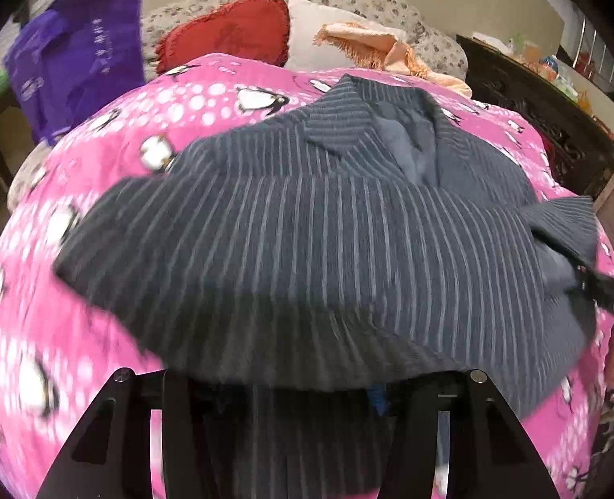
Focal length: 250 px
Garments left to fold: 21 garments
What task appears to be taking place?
Folding a striped garment
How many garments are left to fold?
There are 21 garments left to fold.
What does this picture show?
A dark pinstriped garment is being handled by a black gripper on a bed with a bright pink penguin-patterned cover, with cushions behind it.
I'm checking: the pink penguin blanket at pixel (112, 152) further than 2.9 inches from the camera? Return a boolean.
True
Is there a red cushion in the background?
Yes, there is.
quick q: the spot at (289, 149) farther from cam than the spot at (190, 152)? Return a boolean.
True
